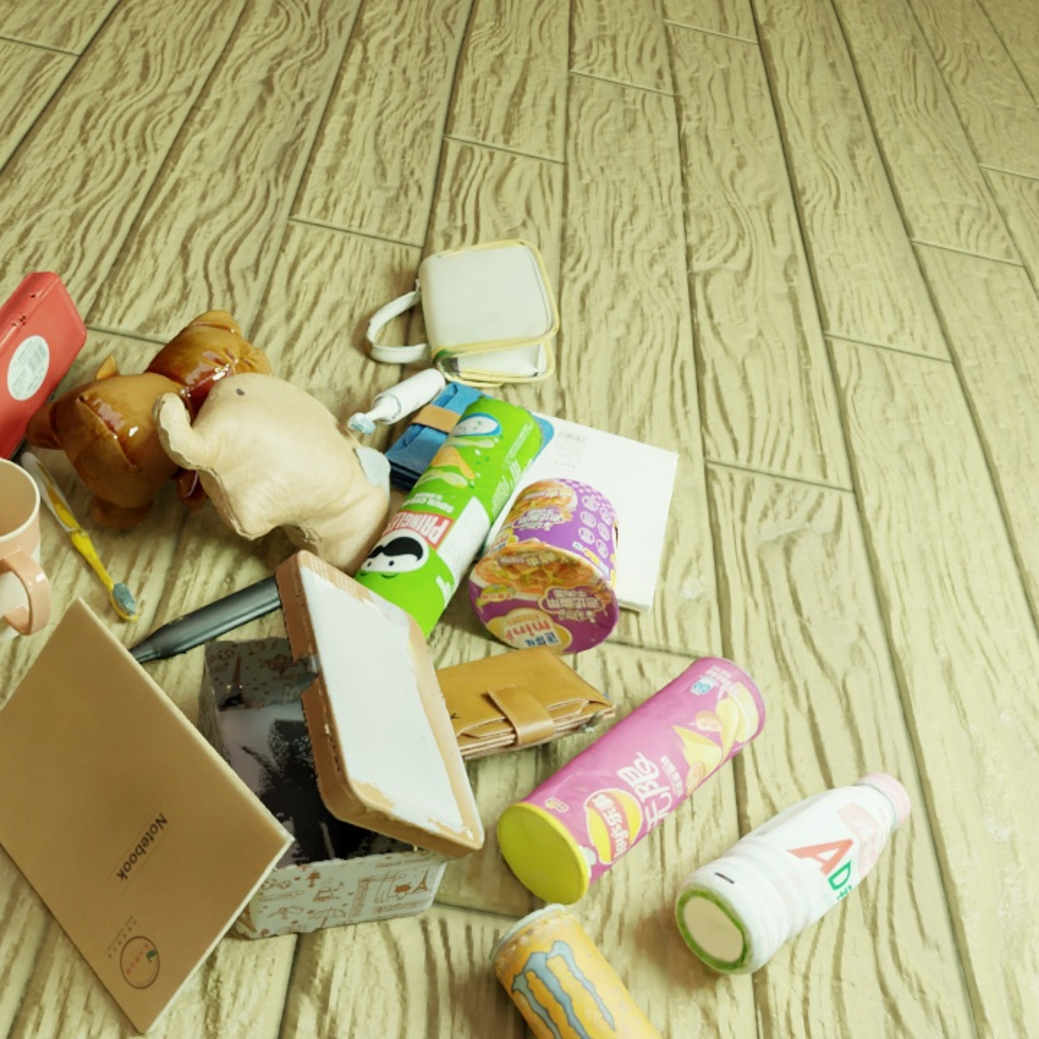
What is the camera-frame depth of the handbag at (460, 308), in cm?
124.6
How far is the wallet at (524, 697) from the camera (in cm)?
90.7
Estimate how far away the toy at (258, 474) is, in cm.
96.0
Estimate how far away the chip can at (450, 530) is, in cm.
98.8
